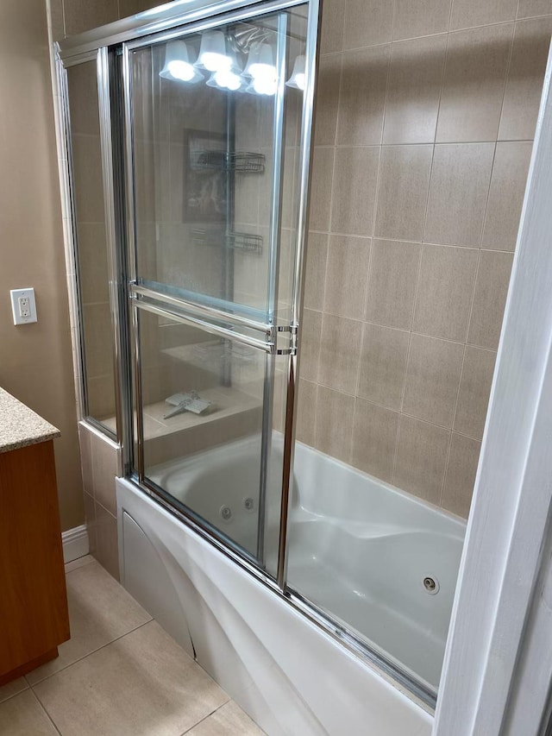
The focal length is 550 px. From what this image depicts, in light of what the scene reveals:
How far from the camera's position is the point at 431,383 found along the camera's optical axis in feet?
5.97

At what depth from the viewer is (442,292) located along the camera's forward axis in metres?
1.73

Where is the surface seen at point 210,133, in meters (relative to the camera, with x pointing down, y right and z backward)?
(-0.66, -0.18, -1.54)

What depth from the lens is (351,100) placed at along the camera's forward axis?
185cm

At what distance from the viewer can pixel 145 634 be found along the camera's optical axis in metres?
2.01

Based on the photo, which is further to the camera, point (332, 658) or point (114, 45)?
point (114, 45)

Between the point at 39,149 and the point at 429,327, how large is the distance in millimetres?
1473

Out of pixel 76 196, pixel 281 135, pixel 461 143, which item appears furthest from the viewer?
pixel 76 196

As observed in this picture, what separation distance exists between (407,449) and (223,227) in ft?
3.30

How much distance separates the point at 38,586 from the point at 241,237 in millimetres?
1252

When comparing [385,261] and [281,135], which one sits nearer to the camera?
[281,135]

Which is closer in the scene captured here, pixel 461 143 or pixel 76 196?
pixel 461 143

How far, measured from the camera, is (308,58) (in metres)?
1.13

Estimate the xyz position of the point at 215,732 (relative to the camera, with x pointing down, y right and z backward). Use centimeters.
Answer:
(110, -18, -166)

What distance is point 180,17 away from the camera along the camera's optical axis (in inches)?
54.7

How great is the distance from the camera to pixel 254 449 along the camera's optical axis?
161cm

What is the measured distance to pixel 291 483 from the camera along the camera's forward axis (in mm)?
1431

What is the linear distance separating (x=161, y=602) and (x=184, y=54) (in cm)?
179

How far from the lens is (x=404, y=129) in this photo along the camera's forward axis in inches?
68.1

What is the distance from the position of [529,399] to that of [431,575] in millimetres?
1669

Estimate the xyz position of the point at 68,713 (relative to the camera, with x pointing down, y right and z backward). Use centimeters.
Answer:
(108, -65, -171)

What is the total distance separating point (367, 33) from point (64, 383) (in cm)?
166

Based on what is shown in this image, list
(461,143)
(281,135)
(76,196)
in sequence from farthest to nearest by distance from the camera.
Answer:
(76,196), (461,143), (281,135)
